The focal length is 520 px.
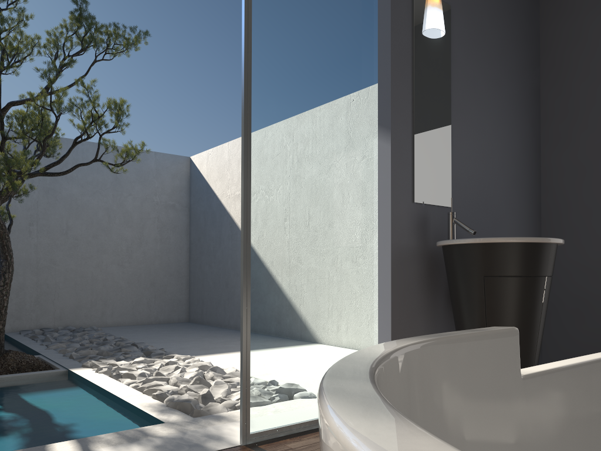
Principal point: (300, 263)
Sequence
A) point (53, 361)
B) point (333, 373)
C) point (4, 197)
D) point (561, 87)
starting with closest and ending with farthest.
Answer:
point (333, 373)
point (561, 87)
point (4, 197)
point (53, 361)

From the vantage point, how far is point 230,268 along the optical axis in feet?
24.9

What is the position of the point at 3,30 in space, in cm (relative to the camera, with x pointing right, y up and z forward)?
(-217, 170, 380)

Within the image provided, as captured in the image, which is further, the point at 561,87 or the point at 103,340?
the point at 103,340

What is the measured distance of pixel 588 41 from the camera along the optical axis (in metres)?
3.68

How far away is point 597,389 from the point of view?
922 mm

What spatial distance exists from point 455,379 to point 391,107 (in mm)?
2501

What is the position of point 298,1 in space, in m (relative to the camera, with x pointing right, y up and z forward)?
(-0.01, 1.34, 2.67)

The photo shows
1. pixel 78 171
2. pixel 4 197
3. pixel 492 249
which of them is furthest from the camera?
pixel 78 171

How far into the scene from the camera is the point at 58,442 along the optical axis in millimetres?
2602

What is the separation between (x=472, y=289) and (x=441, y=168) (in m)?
0.89

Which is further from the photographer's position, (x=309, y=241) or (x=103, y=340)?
(x=103, y=340)

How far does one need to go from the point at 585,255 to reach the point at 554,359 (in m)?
0.80

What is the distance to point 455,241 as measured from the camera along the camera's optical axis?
8.72 feet

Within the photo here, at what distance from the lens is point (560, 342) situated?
380 centimetres

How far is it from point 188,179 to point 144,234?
3.99ft

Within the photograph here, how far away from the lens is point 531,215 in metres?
3.85

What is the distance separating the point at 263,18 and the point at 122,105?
6.78 feet

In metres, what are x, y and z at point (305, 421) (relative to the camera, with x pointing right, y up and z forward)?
(0.03, -0.81, 2.64)

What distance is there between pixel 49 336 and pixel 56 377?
81.9 inches

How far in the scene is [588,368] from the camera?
909 mm

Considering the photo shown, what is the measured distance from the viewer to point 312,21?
272cm
